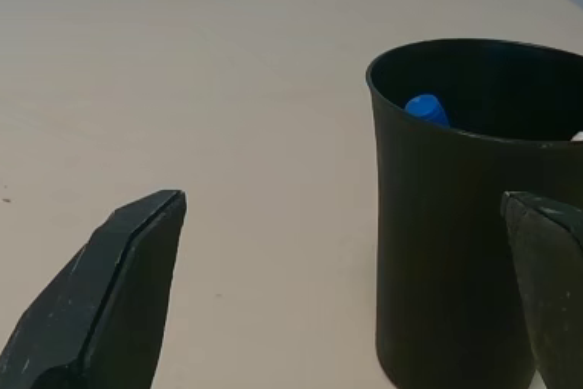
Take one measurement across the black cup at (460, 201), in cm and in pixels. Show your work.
True span: about 12.6 cm
Edge pixels: (383, 368), (532, 47)
Span in pixels = sqrt((532 - 383)^2 + (368 - 47)^2) = 354 px
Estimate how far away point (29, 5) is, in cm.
69.6
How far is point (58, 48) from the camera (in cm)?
55.9
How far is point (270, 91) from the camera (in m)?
0.46
